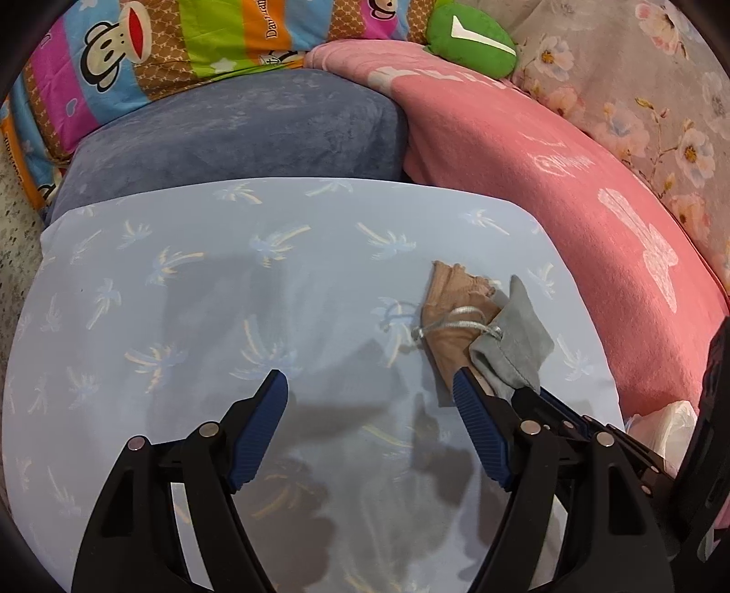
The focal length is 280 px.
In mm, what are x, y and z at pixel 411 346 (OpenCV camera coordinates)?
(27, 32, 185)

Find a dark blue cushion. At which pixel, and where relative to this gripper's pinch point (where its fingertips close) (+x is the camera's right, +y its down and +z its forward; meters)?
[251,132], offset (-0.190, -0.296, 0.228)

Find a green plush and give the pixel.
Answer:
[470,41]

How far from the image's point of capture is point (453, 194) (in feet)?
0.960

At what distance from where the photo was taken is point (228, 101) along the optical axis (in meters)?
0.411

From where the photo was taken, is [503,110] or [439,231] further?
[503,110]

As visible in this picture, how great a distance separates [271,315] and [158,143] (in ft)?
1.259

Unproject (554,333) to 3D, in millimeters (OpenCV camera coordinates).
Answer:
(164, 31, 212)

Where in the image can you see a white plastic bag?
[671,424]

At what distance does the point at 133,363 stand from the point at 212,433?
14.0 centimetres

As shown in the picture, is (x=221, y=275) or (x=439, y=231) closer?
(x=221, y=275)

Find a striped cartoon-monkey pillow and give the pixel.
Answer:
(159, 49)

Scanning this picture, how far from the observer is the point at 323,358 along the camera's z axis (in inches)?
6.74

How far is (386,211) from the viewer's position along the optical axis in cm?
25.4

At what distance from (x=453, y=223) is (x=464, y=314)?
0.128 metres

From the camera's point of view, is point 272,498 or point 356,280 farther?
point 356,280

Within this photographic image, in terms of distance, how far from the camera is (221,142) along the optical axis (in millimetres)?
335

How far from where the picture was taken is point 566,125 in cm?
55.0

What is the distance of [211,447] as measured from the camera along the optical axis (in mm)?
63

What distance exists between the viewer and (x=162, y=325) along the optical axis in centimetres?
16.1

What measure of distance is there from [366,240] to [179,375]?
176 millimetres

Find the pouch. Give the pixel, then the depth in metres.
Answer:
(515, 346), 0.158 metres

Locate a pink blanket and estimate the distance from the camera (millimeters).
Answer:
(570, 205), 288 millimeters
